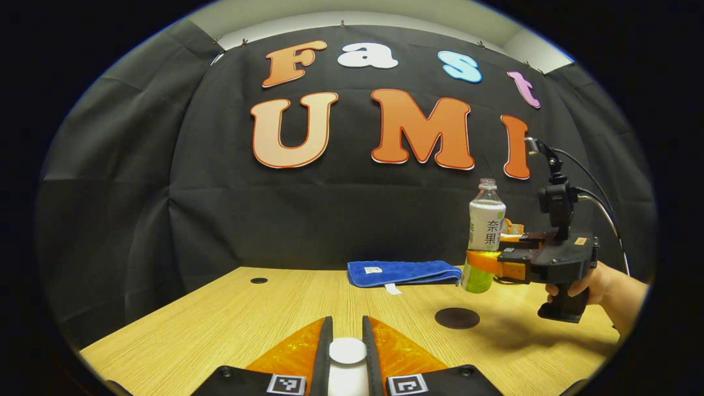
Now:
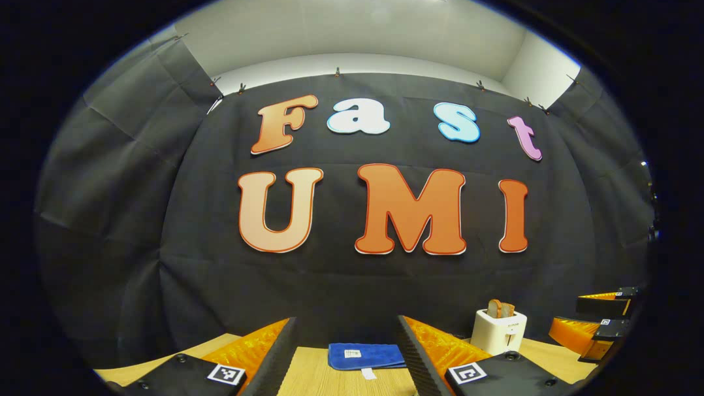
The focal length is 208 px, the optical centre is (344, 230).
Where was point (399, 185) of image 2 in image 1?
[410, 106]
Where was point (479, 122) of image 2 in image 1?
[480, 69]
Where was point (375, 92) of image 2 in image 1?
[381, 39]
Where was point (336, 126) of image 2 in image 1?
[346, 62]
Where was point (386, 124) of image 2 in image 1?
[394, 61]
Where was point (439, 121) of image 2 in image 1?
[444, 64]
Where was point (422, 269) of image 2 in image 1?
[435, 181]
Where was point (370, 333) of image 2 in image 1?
[387, 250]
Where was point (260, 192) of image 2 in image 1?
[275, 116]
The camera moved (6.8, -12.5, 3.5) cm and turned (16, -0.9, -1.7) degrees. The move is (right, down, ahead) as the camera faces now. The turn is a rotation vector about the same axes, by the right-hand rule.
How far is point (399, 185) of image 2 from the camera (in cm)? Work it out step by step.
Same point in image 1: (410, 106)
Lens distortion: too large to triangulate
Estimated depth ≈ 63.8 cm
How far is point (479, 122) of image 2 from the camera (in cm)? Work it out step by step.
Same point in image 1: (480, 69)
Lens distortion: too large to triangulate
Estimated depth ≈ 64.9 cm
